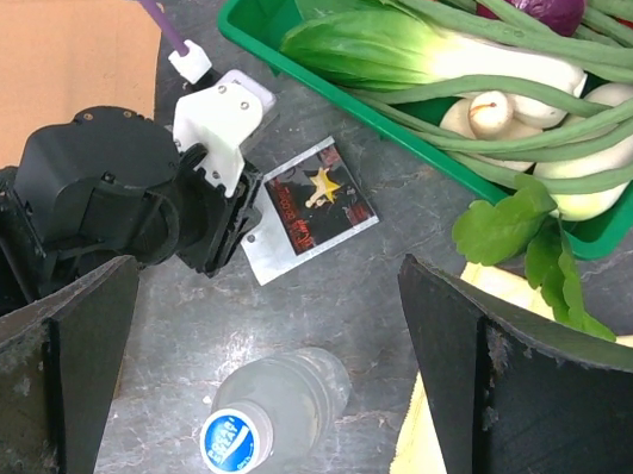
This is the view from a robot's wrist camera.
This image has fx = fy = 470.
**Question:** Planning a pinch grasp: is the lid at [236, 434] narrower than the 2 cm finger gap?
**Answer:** no

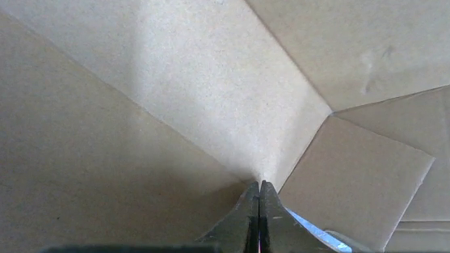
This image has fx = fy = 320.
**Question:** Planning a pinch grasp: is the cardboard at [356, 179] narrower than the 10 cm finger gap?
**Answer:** yes

